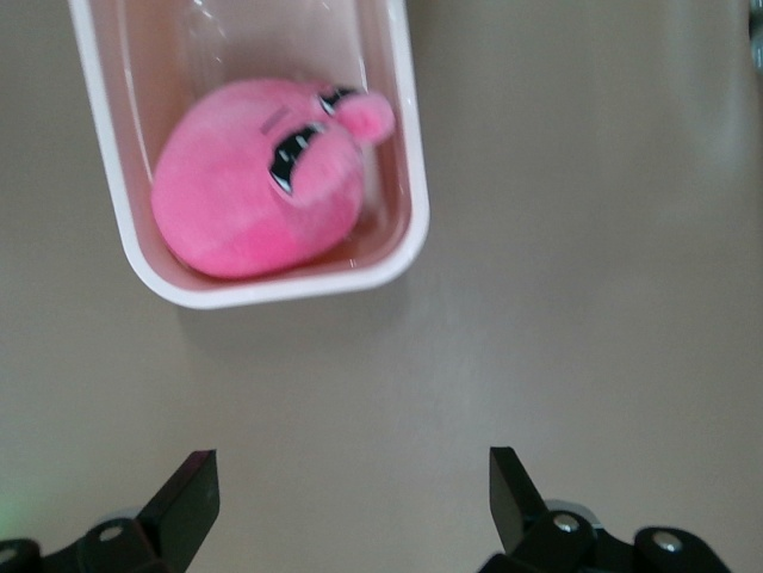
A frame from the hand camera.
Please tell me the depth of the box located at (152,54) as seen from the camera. 41.0 centimeters.
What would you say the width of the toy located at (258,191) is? 16.4 centimeters.
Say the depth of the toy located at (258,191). 33.9 centimeters.
